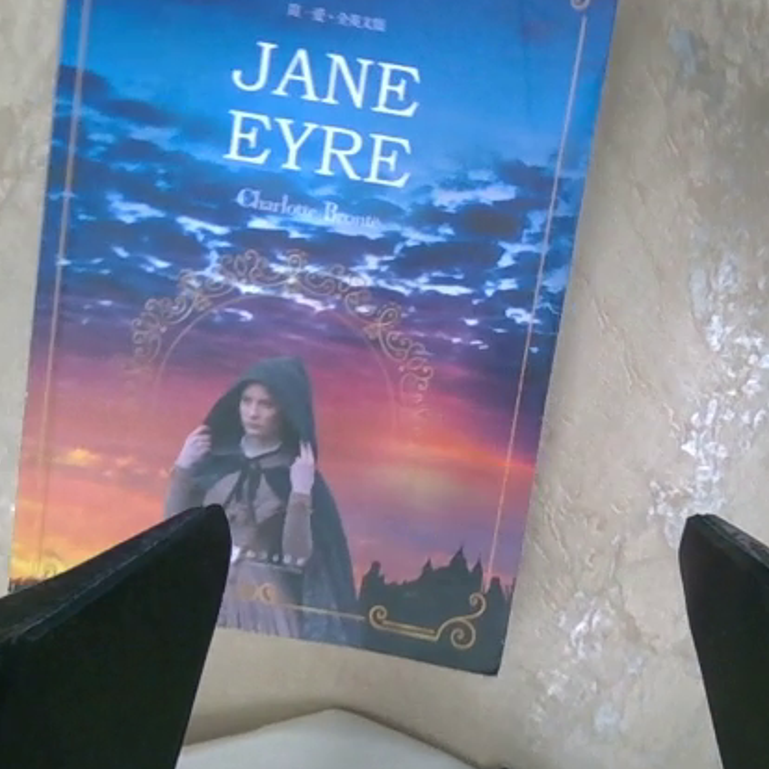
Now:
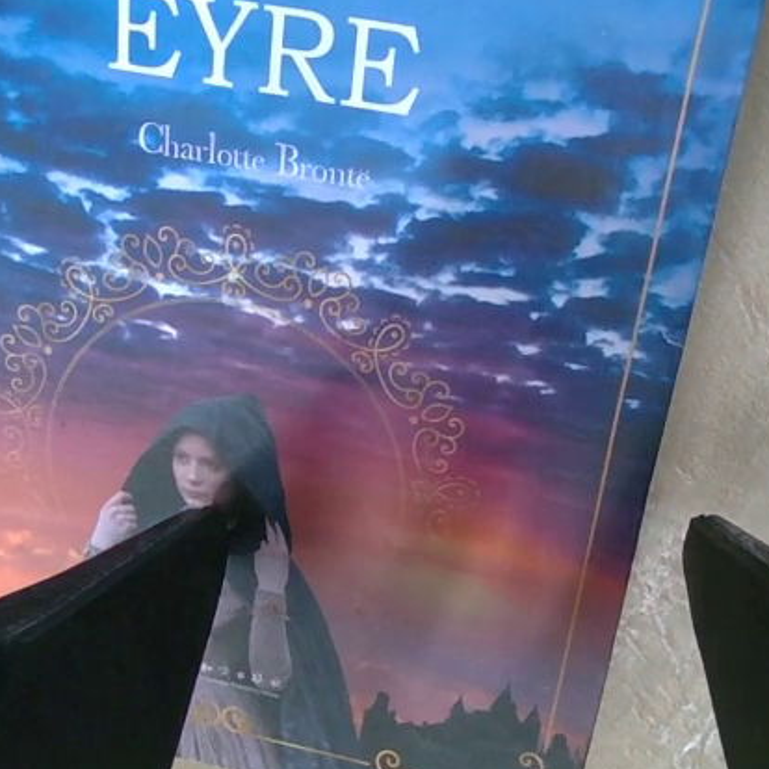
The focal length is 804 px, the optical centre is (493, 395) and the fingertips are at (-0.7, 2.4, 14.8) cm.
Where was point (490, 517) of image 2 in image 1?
[448, 429]
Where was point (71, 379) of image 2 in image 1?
[176, 348]
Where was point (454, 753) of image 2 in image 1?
[424, 601]
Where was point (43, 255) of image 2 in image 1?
[168, 267]
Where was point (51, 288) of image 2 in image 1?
[170, 289]
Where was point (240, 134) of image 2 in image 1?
[302, 196]
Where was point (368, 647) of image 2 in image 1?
[367, 528]
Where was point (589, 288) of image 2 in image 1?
[507, 284]
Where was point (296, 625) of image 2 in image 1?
[317, 516]
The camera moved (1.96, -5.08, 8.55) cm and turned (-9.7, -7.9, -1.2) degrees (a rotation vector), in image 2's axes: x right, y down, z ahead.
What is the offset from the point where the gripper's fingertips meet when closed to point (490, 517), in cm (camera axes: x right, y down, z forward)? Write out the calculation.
Same point in image 1: (448, 429)
Lens distortion: small
Without the rotation = (448, 429) rotated by (9.7, 7.9, 1.2) degrees = (560, 292)
Shift in y = 292 - 517 = -225 px
Pixels from centre = 292 - 395 = -103 px
Depth = (focal length × move down - pixels from centre × move ahead) / shift = (804 × (-5.08) - (-103) × 8.55) / (-225) = (-4084.32 - (-880.65)) / (-225) = -3203.67 / (-225) = 14.2 cm
Right of the camera = (x - centre x) × depth / focal length = (490 - 493) × 14.2 / 804 = -0.1 cm
Down from the camera = (y - centre y) × depth / focal length = (517 - 395) × 14.2 / 804 = 2.2 cm
From the fingertips = (right, down, depth) - fingertips = (-0.1, 2.2, 14.2) - (-0.7, 2.4, 14.8) = (0.6, -0.2, -0.6) cm
If I closed now, would that point be between the fingertips? yes
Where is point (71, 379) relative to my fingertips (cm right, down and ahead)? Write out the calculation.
Same point in image 1: (176, 348)
Lens distortion: small
Without the rotation = (176, 348) rotated by (9.7, 7.9, 1.2) degrees = (295, 208)
Shift in x = 295 - 71 = 224 px
Pixels from centre = 295 - 493 = -198 px
Depth = (focal length × move right - pixels from centre × move ahead) / shift = (804 × 1.96 - (-198) × 8.55) / 224 = (1575.84 - (-1692.9)) / 224 = 3268.74 / 224 = 14.6 cm
Right of the camera = (x - centre x) × depth / focal length = (71 - 493) × 14.6 / 804 = -7.7 cm
Down from the camera = (y - centre y) × depth / focal length = (379 - 395) × 14.6 / 804 = -0.3 cm
From the fingertips = (right, down, depth) - fingertips = (-7.7, -0.3, 14.6) - (-0.7, 2.4, 14.8) = (-7.0, -2.7, -0.2) cm
If I closed now, would that point be between the fingertips? no
